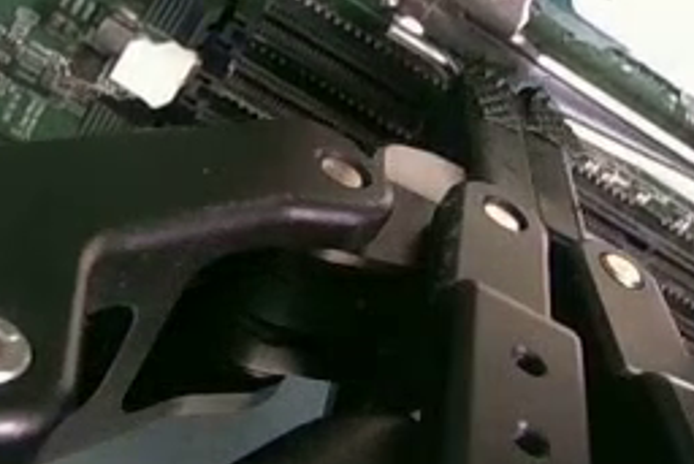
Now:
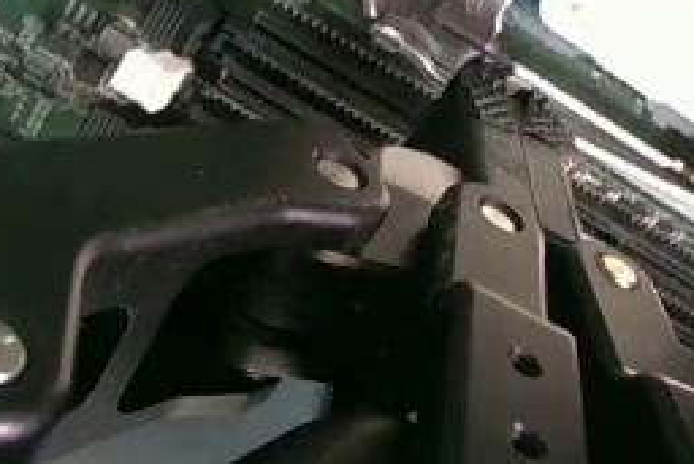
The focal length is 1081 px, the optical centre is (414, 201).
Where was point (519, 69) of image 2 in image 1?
[545, 62]
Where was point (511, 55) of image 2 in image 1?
[537, 47]
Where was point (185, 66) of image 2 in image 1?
[191, 59]
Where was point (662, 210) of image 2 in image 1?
out of view
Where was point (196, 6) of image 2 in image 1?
out of view
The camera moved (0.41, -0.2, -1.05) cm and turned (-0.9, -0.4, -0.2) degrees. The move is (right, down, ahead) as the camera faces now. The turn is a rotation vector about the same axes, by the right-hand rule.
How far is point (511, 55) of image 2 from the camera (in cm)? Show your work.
In image 1: (537, 47)
Lens distortion: small
With the camera's turn undone = (537, 47) rotated by (0.9, 0.4, 0.2) degrees = (546, 30)
Parallax in x = 546 - 511 = 35 px
Pixels from centre = 546 - 414 = 132 px
Depth = (focal length × move right - pixels from centre × move ahead) / parallax = (1081 × 0.41 - 132 × (-1.05)) / 35 = (443.21 - (-138.6)) / 35 = 581.81 / 35 = 16.6 cm
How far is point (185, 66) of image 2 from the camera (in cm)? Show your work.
In image 1: (191, 59)
Lens distortion: small
With the camera's turn undone = (191, 59) rotated by (0.9, 0.4, 0.2) degrees = (199, 41)
Parallax in y = 41 - 66 = -25 px
Pixels from centre = 41 - 201 = -160 px
Depth = (focal length × move down - pixels from centre × move ahead) / parallax = (1081 × (-0.2) - (-160) × (-1.05)) / (-25) = (-216.2 - 168) / (-25) = -384.2 / (-25) = 15.4 cm
